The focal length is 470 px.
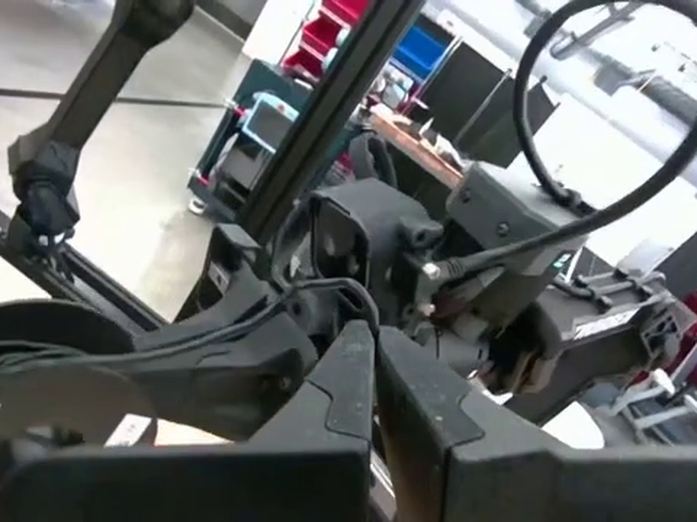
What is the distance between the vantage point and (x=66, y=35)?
3.464m

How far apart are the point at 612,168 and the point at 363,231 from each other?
472.4cm

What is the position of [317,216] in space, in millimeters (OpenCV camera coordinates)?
(-14, -20, 211)

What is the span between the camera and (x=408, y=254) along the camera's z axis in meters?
0.189

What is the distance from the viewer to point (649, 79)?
14.219 ft

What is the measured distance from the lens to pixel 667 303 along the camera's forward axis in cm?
41.5

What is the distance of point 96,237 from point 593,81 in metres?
4.525

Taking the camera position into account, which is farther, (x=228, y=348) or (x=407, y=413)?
(x=228, y=348)

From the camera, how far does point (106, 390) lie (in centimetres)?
13.6

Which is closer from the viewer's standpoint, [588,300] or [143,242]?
[588,300]

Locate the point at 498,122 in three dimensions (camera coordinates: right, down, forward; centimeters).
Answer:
(120.5, -111.8, 383.4)

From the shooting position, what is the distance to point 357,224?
0.185m

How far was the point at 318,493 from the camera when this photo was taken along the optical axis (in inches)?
1.39

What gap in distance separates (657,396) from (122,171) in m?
3.516

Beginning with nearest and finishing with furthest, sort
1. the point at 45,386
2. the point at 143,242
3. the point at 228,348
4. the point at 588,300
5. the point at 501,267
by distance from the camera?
the point at 45,386, the point at 228,348, the point at 501,267, the point at 588,300, the point at 143,242

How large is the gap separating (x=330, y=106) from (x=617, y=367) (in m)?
0.363

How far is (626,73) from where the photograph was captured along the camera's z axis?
440.7 centimetres

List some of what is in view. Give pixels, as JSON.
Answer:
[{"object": "thin strand", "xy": [336, 282]}]
